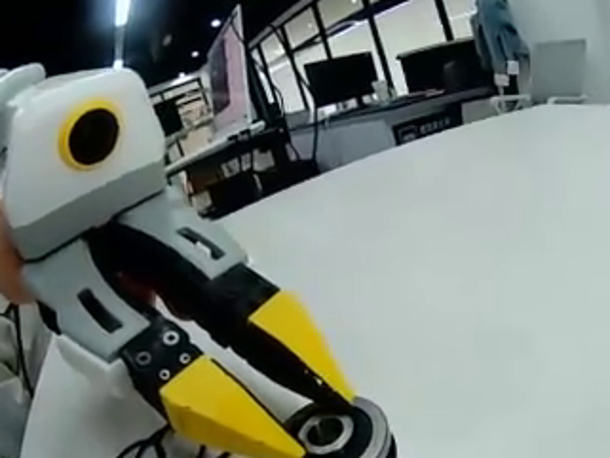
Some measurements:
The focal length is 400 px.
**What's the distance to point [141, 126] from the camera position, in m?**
0.162 m.

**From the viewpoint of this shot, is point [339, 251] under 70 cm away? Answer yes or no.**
Yes.

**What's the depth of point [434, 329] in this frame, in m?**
0.188 m.

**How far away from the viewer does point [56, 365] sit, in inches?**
12.6 in.

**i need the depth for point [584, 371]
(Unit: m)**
0.125 m.

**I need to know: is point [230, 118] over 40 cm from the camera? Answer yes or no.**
Yes.

